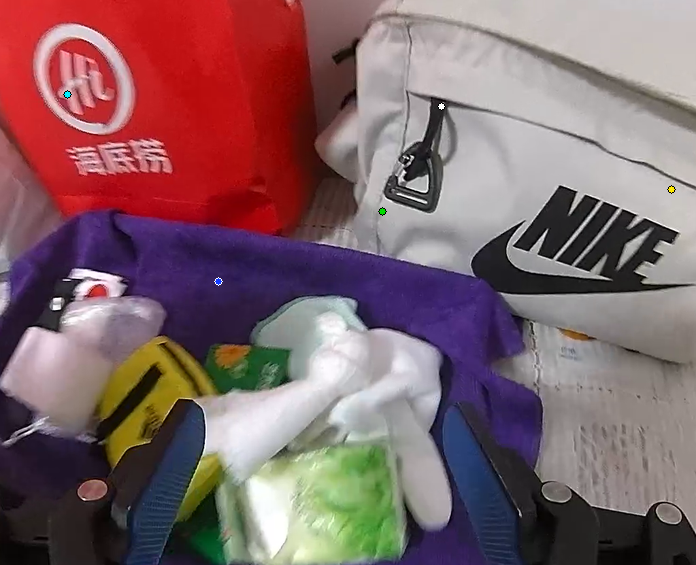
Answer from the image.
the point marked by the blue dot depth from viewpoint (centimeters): 28.5
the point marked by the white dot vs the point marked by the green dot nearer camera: point marked by the white dot
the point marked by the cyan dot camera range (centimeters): 21.1
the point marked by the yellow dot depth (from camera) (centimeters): 17.6
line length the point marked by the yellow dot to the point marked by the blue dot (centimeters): 29.5
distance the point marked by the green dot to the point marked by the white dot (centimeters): 7.3
